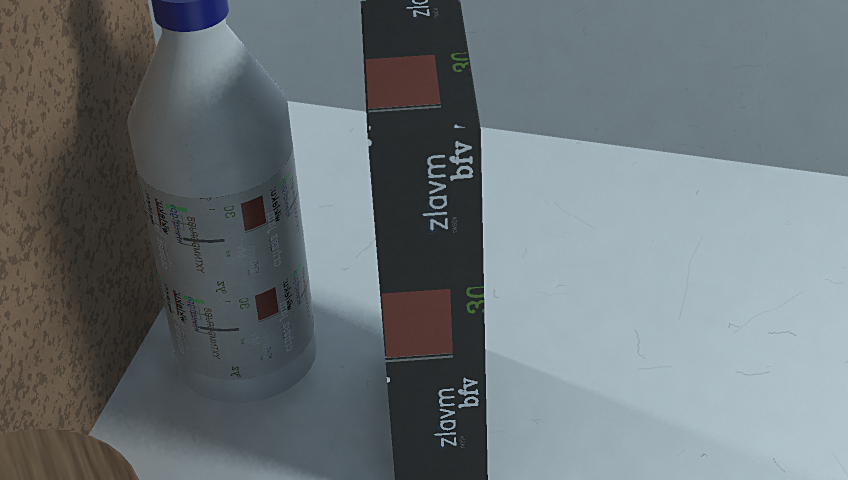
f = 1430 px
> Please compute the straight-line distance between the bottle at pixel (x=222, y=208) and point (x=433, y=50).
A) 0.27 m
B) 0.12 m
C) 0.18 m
B
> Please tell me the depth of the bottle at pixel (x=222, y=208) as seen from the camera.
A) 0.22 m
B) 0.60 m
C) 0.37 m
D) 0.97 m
B
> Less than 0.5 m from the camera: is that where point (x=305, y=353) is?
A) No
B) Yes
A
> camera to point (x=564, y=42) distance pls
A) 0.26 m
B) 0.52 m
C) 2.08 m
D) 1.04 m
D
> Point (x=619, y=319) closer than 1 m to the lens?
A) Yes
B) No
A
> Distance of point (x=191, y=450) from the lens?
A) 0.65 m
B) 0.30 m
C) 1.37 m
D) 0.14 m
A
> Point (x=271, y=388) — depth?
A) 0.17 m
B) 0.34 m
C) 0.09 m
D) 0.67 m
D
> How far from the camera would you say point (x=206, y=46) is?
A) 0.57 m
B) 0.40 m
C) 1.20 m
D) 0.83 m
A
